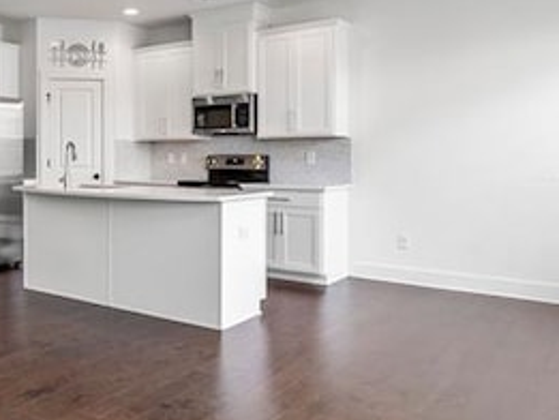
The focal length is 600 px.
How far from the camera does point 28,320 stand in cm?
420

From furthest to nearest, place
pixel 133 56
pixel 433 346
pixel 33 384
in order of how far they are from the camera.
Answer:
pixel 133 56 > pixel 433 346 > pixel 33 384

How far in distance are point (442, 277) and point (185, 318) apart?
2593 mm

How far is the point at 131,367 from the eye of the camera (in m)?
3.42

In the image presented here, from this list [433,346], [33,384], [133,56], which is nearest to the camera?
[33,384]

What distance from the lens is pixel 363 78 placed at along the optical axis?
603cm

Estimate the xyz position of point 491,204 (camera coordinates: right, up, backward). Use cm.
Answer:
(175, 7, -565)

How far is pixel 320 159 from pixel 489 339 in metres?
2.57

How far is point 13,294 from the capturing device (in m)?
4.97

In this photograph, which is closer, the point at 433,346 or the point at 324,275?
the point at 433,346

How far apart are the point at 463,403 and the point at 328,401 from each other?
648mm

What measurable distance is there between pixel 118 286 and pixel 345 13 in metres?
3.48

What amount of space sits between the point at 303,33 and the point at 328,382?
3.69 metres

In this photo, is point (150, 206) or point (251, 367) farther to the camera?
point (150, 206)

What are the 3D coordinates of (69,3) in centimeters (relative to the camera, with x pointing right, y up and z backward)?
(-217, 214, -581)

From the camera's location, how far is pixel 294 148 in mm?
6447

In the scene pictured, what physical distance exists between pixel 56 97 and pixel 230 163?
2.16m

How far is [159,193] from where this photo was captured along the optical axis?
4.31 meters

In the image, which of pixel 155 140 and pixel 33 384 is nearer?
pixel 33 384

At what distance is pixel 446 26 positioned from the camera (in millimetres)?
5662

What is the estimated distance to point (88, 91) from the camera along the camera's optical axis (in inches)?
266

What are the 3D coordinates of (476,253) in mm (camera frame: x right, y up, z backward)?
(1644, -353, -5741)

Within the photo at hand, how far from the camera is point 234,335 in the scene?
162 inches
